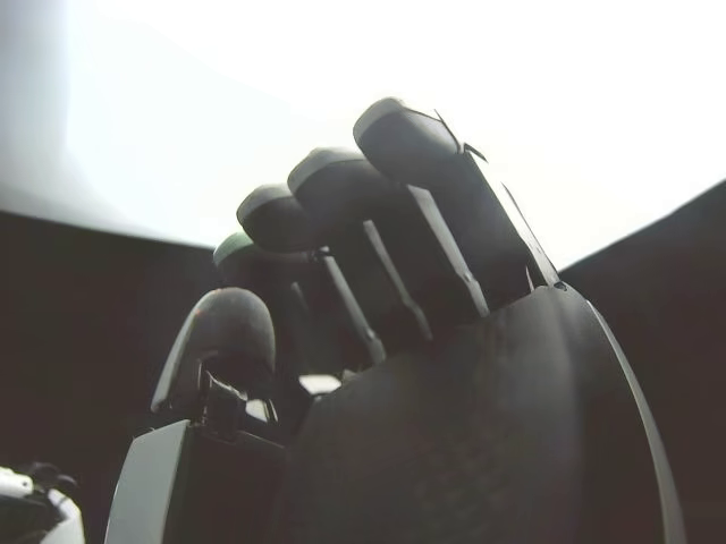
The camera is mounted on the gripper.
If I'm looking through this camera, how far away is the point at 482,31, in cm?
27.5 centimetres
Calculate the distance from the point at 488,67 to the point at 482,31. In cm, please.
2.8 centimetres
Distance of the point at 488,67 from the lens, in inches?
11.7 inches
